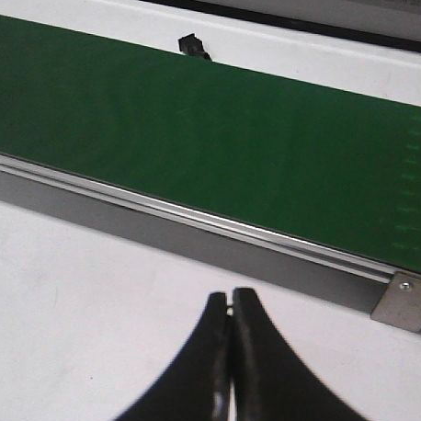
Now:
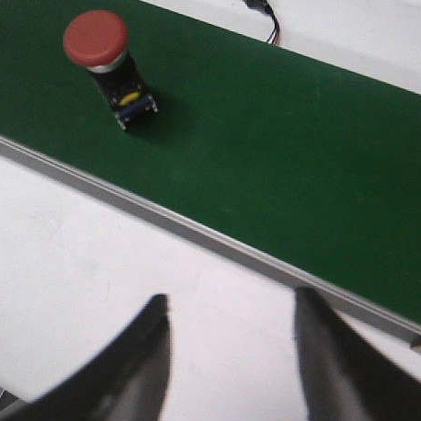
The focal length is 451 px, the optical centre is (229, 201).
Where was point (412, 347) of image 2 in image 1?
[372, 313]
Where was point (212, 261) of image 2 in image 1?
[167, 260]
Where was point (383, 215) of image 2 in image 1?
[325, 176]
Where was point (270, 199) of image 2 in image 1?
[220, 171]
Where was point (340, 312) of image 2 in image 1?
[299, 294]
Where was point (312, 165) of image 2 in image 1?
[256, 143]
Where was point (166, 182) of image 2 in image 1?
[118, 165]
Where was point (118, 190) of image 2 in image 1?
[69, 176]
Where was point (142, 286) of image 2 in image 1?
[93, 290]
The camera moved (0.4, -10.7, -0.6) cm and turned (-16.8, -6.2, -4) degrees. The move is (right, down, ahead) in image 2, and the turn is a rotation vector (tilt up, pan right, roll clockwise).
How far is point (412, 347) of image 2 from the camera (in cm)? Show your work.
In image 1: (372, 313)
Lens distortion: small
Corrected for the turn = (372, 313) rotated by (16.8, 6.2, 4) degrees = (419, 192)
Parallax in y = 192 − 347 = -155 px
Pixels from centre = 192 − 201 = -9 px
Depth = (focal length × move down − pixels from centre × move ahead) ÷ parallax = (451 × (-10.7) − (-9) × (-0.6)) ÷ (-155) = (-4825.7 − 5.4) ÷ (-155) = -4831.1 ÷ (-155) = 31.2 cm
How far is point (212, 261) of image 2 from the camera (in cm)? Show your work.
In image 1: (167, 260)
Lens distortion: small
Corrected for the turn = (167, 260) rotated by (16.8, 6.2, 4) degrees = (217, 124)
Parallax in y = 124 − 261 = -137 px
Pixels from centre = 124 − 201 = -77 px
Depth = (focal length × move down − pixels from centre × move ahead) ÷ parallax = (451 × (-10.7) − (-77) × (-0.6)) ÷ (-137) = (-4825.7 − 46.2) ÷ (-137) = -4871.9 ÷ (-137) = 35.6 cm
